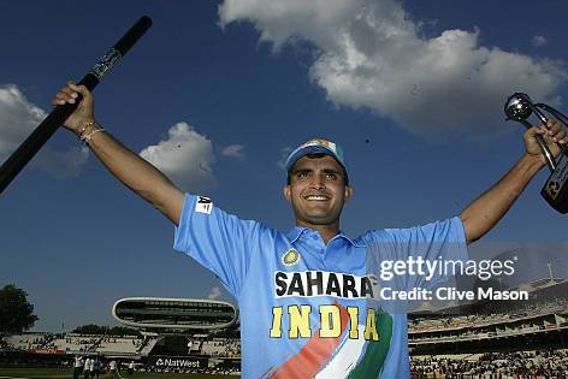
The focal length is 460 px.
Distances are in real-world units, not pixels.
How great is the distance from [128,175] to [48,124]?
565mm

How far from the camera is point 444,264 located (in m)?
3.43

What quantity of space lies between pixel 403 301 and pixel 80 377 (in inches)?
1632

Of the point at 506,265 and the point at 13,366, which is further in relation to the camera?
the point at 13,366

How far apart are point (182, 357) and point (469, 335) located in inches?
1863

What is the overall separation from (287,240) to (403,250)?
884 mm

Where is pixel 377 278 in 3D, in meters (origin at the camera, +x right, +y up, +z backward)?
(0.65, -0.62, -3.12)

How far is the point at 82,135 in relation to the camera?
3256mm

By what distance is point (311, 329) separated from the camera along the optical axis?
9.28 feet

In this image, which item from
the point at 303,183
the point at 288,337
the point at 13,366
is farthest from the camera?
the point at 13,366

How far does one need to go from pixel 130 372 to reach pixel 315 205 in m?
48.1

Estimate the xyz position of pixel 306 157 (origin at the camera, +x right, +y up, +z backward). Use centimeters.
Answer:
(17, 24, -344)

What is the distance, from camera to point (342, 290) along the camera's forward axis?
9.65 ft

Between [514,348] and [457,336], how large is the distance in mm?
9658

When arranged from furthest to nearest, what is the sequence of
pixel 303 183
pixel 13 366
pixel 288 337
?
pixel 13 366 > pixel 303 183 > pixel 288 337

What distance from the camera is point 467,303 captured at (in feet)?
10.4

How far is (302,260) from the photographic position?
3.09m

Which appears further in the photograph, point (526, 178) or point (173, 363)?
point (173, 363)

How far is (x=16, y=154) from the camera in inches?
104

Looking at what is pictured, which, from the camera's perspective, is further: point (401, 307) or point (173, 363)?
point (173, 363)

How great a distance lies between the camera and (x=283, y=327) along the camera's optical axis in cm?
284

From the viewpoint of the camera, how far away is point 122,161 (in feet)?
10.4

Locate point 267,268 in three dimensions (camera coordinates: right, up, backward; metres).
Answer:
(-0.11, -0.53, -3.05)
